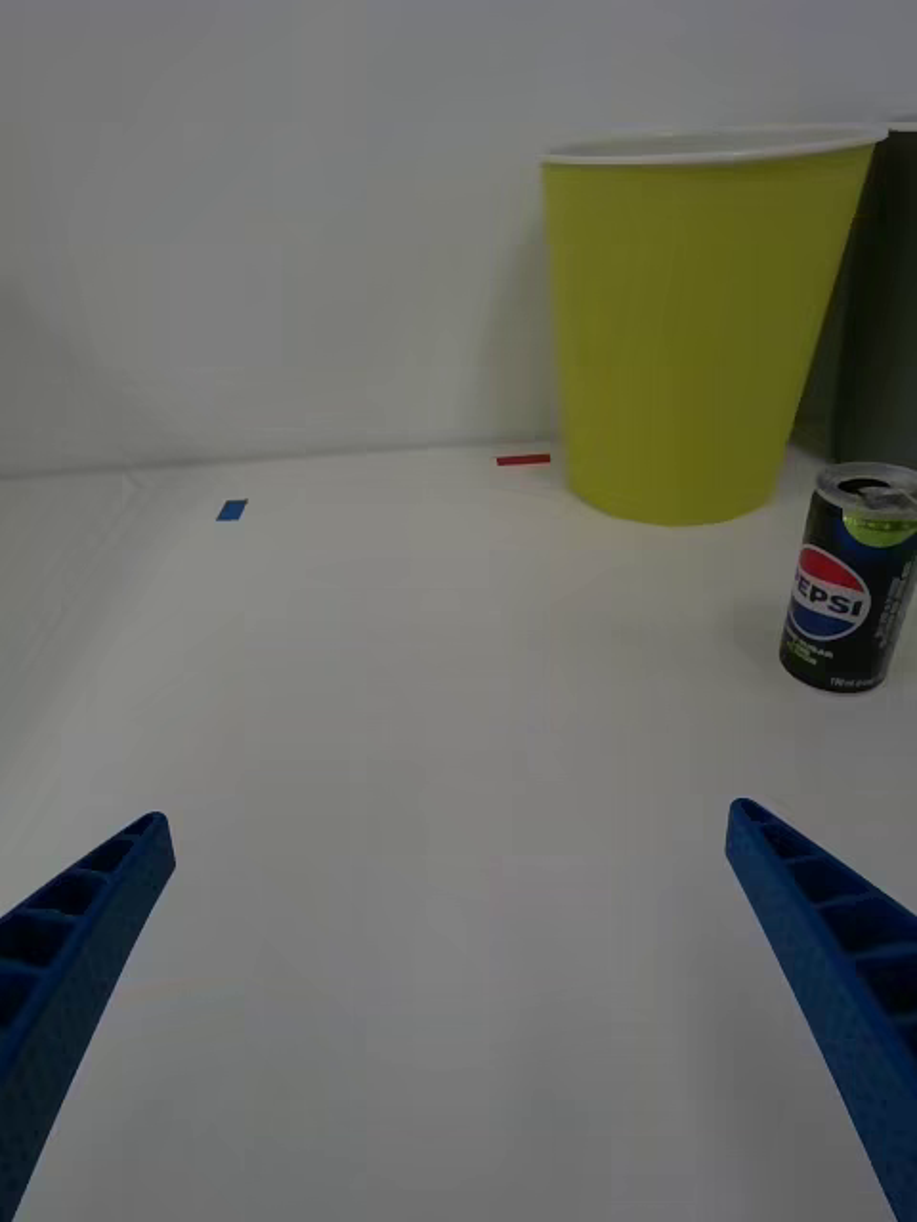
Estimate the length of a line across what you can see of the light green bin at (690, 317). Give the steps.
Real size ≈ 27.4 cm
Edge pixels: (711, 134), (738, 515)
Size in pixels = √((738 − 711)² + (515 − 134)²) = 382 px
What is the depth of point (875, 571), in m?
0.334
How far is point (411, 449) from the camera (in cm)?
68.9
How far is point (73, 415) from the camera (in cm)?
67.2
